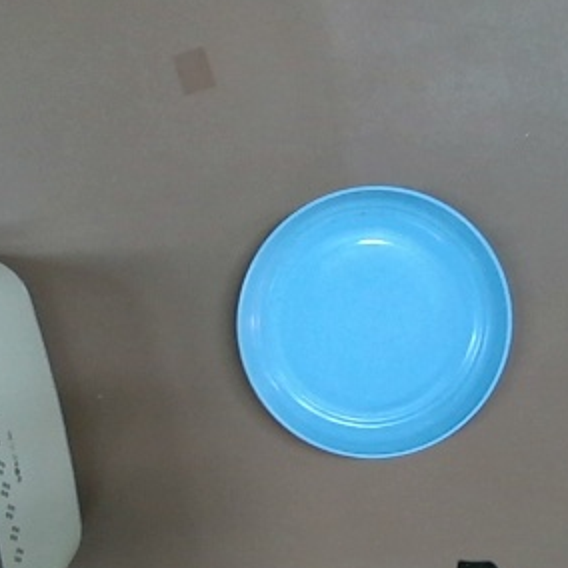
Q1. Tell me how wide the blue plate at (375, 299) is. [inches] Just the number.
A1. 7.8

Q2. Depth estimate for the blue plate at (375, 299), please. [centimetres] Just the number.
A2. 57.4

